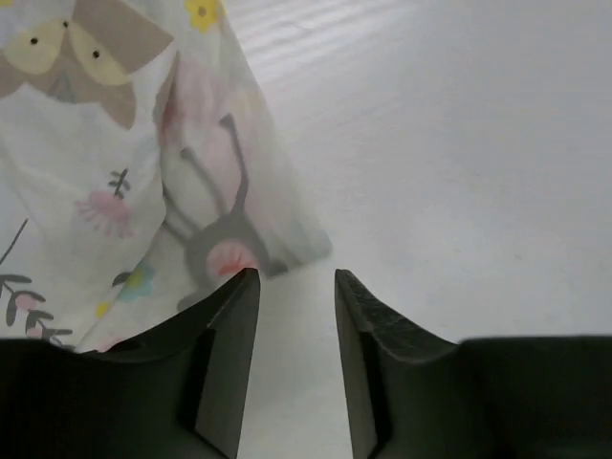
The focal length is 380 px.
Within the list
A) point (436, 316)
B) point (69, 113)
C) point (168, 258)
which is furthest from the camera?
point (436, 316)

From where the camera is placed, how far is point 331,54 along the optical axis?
0.166 metres

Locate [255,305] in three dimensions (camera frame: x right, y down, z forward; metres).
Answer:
(-0.020, 0.027, 0.145)

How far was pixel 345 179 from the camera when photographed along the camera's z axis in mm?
182

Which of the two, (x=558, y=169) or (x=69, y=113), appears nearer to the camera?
(x=69, y=113)

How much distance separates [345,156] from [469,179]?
6.8 centimetres

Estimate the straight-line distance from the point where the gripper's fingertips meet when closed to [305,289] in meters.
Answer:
0.045

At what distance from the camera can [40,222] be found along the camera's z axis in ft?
0.544

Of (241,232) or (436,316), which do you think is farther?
(436,316)

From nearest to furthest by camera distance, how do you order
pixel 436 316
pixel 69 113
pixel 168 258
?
pixel 69 113, pixel 168 258, pixel 436 316

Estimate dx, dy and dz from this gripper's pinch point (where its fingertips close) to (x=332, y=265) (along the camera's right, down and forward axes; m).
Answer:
(0.018, -0.001, 0.043)

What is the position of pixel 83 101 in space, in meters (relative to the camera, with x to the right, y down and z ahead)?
(-0.095, -0.056, 0.157)

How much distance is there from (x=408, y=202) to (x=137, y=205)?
0.431ft

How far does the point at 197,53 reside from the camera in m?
0.162

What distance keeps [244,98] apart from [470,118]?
0.111 metres

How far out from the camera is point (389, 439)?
0.063 meters

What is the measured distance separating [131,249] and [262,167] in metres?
0.074

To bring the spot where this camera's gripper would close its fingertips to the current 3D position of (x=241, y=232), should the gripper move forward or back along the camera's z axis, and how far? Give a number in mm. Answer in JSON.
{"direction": "forward", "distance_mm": 38}

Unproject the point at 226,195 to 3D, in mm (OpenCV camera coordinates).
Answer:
(-40, -19, 182)

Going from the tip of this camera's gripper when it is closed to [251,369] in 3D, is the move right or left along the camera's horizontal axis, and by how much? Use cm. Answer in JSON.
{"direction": "left", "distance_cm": 2.5}

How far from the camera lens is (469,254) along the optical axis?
20.6cm

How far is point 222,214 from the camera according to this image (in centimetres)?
18.4

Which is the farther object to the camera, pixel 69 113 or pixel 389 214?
pixel 389 214

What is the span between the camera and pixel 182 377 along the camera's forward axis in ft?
0.205

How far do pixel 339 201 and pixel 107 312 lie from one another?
0.425 feet

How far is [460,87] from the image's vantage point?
0.180 meters

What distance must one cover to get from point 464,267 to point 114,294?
0.185 meters
